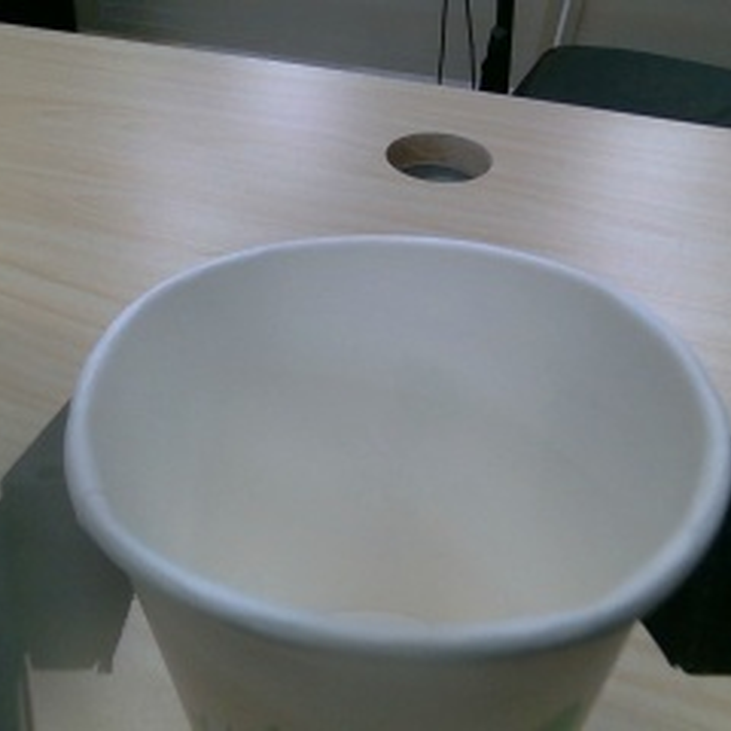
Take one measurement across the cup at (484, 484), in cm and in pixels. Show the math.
True size: about 6.0 cm
Edges: (71, 484), (729, 484)
Apparent size = 729 - 71 = 658 px
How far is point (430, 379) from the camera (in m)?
0.092
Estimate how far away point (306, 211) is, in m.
0.275
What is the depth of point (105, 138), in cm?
32.6
